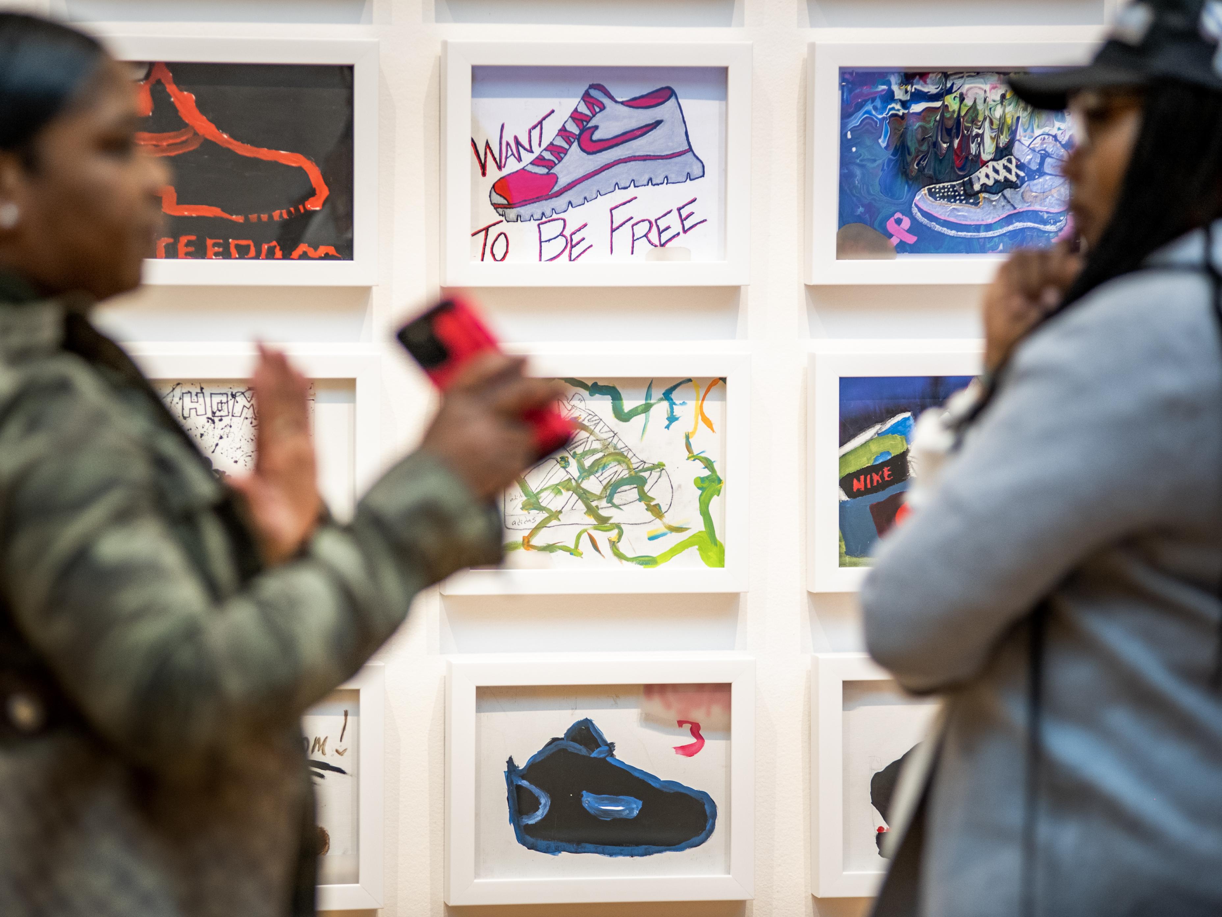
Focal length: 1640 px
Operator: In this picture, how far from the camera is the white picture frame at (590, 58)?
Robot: 190.4cm.
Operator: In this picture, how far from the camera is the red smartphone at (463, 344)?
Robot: 123.7cm.
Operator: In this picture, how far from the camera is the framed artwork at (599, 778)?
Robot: 195.3cm.
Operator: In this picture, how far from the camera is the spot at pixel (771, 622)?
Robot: 197.8cm.
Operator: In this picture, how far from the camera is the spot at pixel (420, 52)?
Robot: 193.2cm.
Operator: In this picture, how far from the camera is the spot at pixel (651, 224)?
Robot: 193.9cm.
